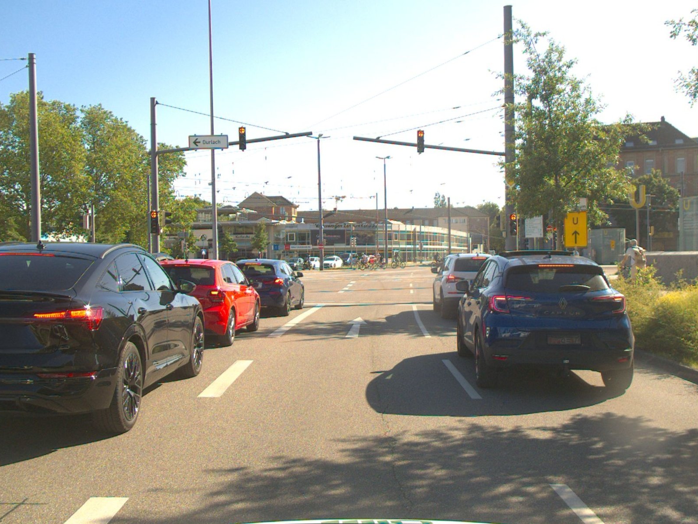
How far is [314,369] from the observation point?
9663mm

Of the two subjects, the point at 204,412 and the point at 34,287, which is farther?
the point at 204,412

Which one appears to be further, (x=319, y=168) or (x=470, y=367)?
(x=319, y=168)

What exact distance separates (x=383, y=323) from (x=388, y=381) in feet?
25.2

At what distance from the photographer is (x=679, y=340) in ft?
34.4

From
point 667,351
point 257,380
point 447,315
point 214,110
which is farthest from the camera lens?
point 214,110

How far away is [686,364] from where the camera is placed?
959cm

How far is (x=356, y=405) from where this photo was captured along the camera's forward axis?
739 centimetres

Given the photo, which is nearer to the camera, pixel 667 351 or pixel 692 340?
pixel 692 340

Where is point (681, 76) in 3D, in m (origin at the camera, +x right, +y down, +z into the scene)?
(4.22, -2.25, 8.98)

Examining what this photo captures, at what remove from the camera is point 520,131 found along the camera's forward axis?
18.6 meters

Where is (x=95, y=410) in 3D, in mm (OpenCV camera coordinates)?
(-2007, 1121, 5553)

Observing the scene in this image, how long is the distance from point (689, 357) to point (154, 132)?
21.7 metres

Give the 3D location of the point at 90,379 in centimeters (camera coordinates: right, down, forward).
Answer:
(-203, 88, 551)

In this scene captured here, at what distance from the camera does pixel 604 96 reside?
18.9 metres

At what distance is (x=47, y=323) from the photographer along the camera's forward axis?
17.5 ft

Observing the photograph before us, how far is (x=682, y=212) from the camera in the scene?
38.9 metres

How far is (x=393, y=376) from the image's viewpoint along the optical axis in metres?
9.16

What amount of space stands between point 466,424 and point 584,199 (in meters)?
16.3

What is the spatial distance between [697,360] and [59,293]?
820cm

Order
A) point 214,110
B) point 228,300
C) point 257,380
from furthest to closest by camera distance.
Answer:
point 214,110 → point 228,300 → point 257,380

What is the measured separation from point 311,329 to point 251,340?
2.52 metres

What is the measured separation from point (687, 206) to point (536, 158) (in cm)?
2443
